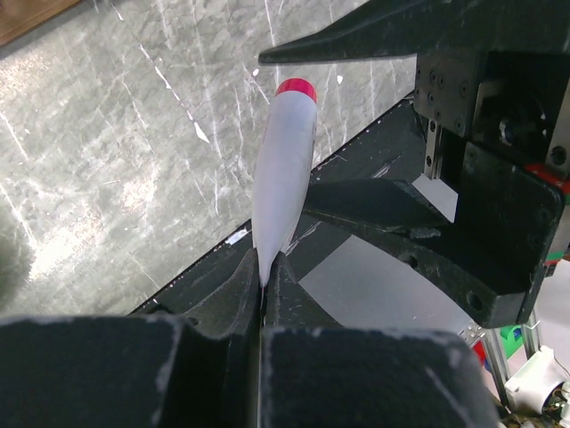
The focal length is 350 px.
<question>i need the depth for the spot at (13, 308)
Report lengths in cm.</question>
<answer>34.3</answer>
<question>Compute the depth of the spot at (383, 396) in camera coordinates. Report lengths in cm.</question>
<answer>3.0</answer>
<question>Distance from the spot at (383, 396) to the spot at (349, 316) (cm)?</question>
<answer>54.6</answer>
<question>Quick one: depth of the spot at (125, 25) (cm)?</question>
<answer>30.8</answer>
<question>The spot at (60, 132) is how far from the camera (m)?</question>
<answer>0.313</answer>
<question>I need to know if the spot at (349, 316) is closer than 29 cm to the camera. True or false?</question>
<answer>False.</answer>
